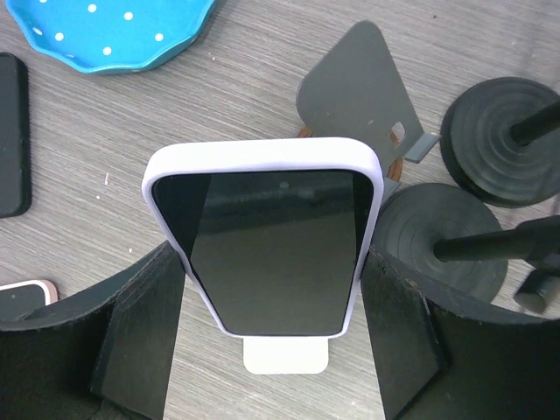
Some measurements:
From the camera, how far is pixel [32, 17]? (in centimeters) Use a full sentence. Along the camera's viewing axis, pixel [32, 17] is 30.7 centimeters out.
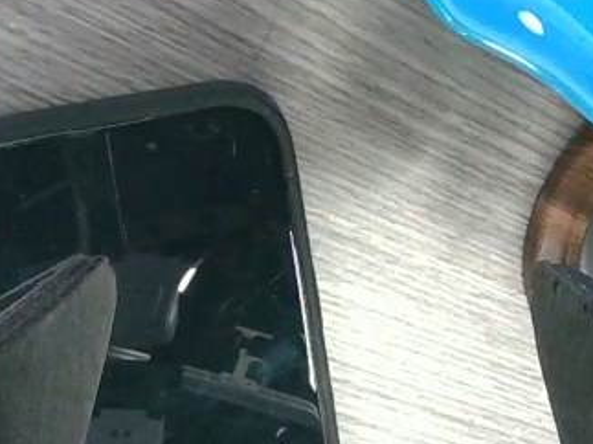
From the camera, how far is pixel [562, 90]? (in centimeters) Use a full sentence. Along the camera's viewing axis, pixel [562, 90] is 15.0 centimeters out.
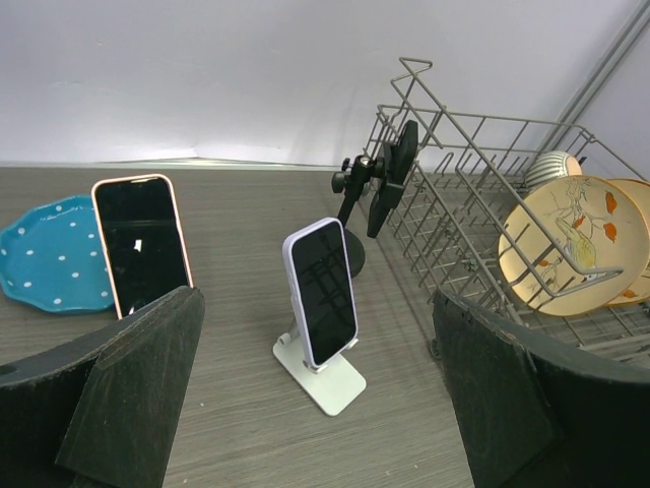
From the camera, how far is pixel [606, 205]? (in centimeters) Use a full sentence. Along the camera's viewing axis, pixel [606, 205] is 54.0 centimeters out.
